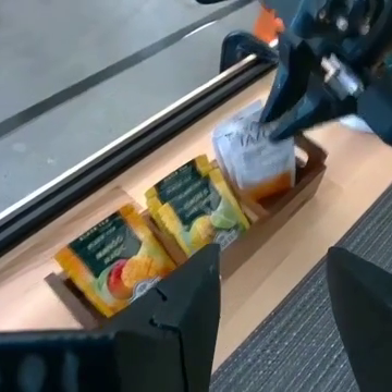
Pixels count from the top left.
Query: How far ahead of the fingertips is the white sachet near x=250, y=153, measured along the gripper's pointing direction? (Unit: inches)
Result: 8.7
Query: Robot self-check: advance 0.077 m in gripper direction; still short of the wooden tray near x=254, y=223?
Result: yes
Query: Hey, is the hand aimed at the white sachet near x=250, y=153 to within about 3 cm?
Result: yes
